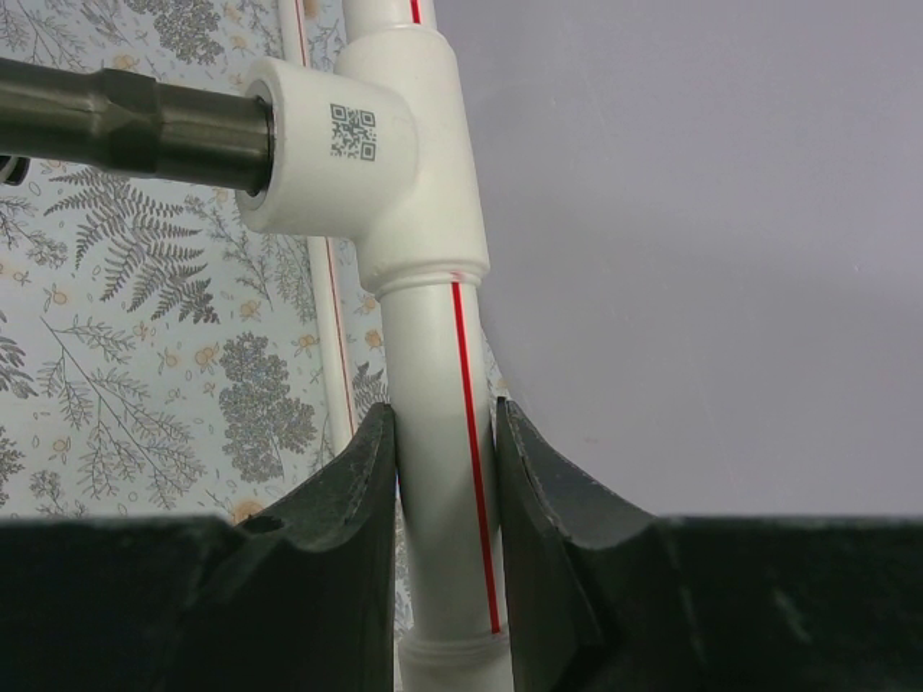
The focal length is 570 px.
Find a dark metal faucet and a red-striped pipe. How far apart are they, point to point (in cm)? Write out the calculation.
Dark metal faucet: pixel (131, 121), depth ≈ 10.5 cm
Red-striped pipe: pixel (434, 348), depth ≈ 13.2 cm
Gap in the image plane ≈ 7.0 cm
Depth gap = 13.2 - 10.5 = 2.7 cm
Straight-line distance = √(gap in the image plane² + depth gap²) = √(7.0² + 2.7²) = 7.5 cm
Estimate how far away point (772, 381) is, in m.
0.52
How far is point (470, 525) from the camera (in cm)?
12.9
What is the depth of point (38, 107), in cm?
9.8
